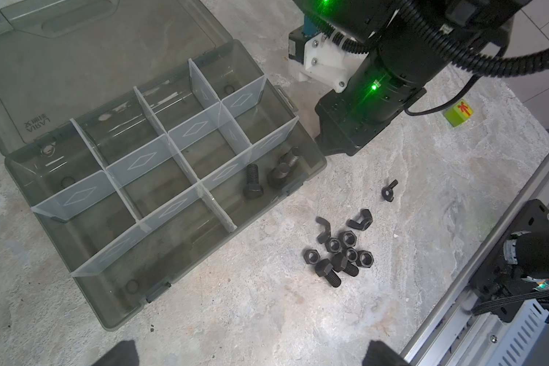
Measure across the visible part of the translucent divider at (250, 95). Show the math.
True size ≈ 5.8 cm
Endpoints: (227, 109), (264, 87)
Apparent size = √((264 − 227)² + (109 − 87)²) = 43 px
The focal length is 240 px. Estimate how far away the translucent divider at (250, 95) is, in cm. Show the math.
Distance from the camera = focal length × true size / apparent size = 240 × 5.8 / 43 = 32.4 cm
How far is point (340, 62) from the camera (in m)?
0.265
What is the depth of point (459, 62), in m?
0.162
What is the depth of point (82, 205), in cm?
27.5
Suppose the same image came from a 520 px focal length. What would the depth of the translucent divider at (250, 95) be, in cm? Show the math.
Distance from the camera = focal length × true size / apparent size = 520 × 5.8 / 43 = 70.1 cm
